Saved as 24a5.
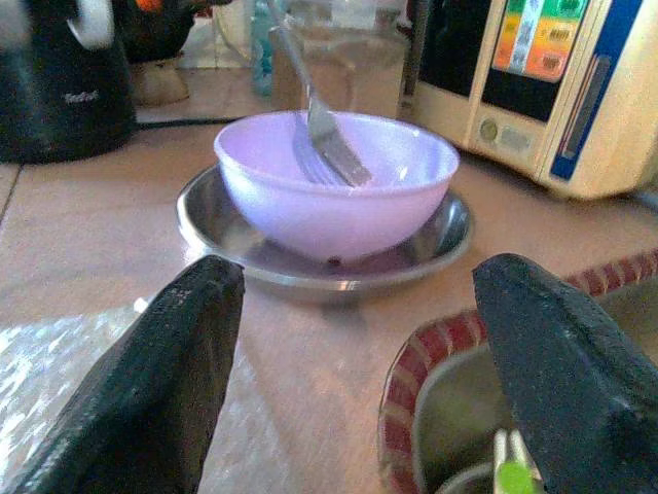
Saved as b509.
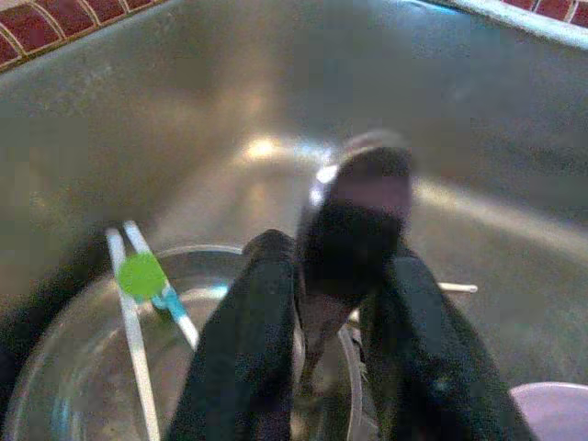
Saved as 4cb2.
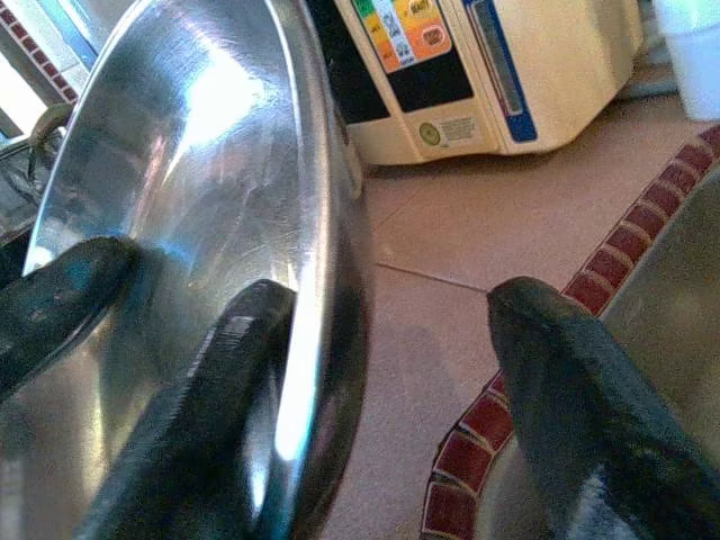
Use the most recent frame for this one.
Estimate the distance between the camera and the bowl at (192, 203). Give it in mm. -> Approx. 165mm
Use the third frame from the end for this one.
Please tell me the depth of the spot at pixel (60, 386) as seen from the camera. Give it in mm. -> Approx. 169mm
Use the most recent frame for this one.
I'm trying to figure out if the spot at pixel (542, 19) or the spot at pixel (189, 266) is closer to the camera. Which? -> The spot at pixel (189, 266)
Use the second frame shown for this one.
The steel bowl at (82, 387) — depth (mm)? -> Approx. 187mm
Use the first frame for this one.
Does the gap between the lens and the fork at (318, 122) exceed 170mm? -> Yes
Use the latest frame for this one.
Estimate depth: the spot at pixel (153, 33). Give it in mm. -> Approx. 146mm
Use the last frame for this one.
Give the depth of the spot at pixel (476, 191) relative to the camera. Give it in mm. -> Approx. 326mm
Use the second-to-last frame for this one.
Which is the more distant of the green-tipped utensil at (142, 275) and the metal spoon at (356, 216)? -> The green-tipped utensil
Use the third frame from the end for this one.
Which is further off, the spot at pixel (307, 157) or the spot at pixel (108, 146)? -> The spot at pixel (108, 146)
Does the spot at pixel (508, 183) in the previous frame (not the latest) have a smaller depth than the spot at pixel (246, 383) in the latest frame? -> No
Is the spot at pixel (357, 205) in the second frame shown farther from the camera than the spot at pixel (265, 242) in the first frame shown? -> No
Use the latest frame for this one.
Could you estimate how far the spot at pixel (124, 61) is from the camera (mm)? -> Approx. 158mm
